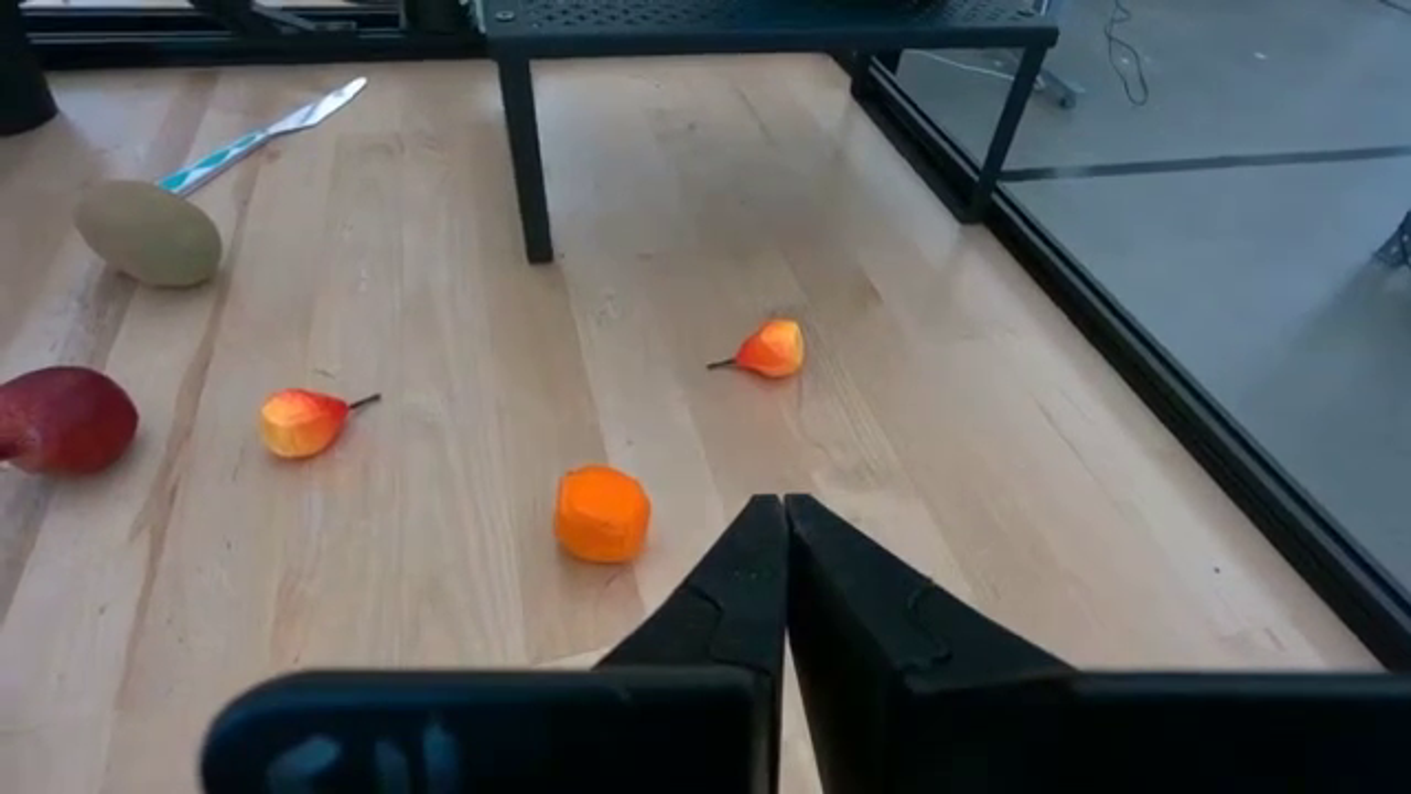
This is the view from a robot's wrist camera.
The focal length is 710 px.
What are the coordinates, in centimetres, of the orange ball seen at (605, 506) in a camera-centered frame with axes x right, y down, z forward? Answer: (-4.2, 4.2, 28.6)
